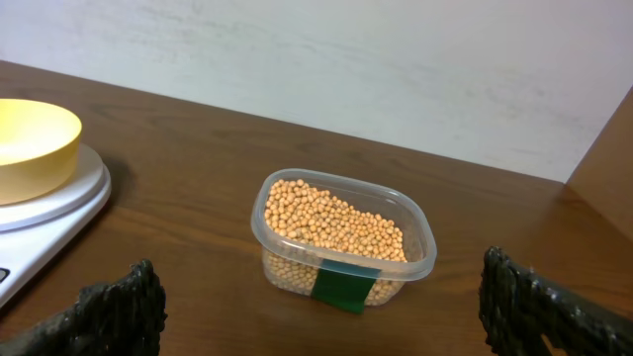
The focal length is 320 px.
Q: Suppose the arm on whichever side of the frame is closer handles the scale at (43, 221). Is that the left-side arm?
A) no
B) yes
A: B
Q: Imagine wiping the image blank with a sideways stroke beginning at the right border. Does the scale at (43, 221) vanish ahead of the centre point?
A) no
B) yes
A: A
